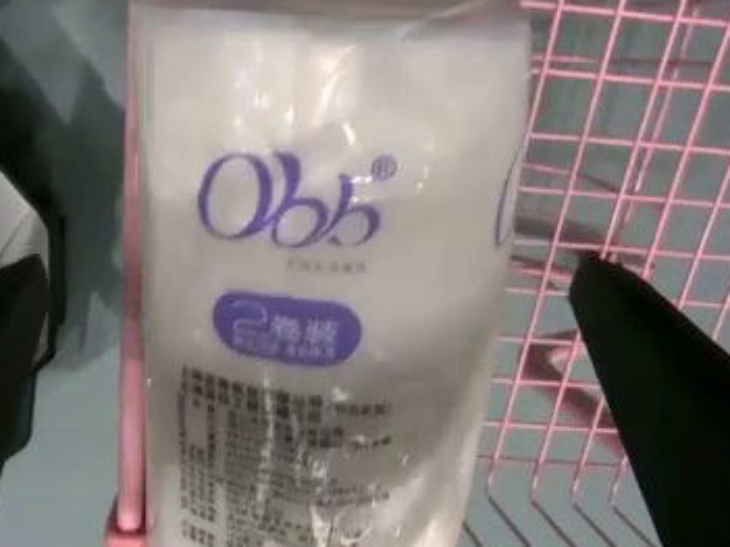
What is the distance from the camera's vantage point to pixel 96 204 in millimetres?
790

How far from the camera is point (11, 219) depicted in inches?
24.49

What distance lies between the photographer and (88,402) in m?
0.878

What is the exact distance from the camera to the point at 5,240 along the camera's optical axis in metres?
0.624

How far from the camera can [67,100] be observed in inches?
29.49

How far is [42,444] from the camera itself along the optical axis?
0.893 meters

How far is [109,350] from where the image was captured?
85.9 centimetres

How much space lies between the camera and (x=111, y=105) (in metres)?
0.758

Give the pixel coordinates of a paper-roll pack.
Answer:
[308,408]

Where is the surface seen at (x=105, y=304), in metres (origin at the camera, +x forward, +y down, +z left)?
(0.833, 0.040, 0.332)

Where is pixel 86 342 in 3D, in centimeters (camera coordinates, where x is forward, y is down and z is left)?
(84.7, 9.0, 36.4)
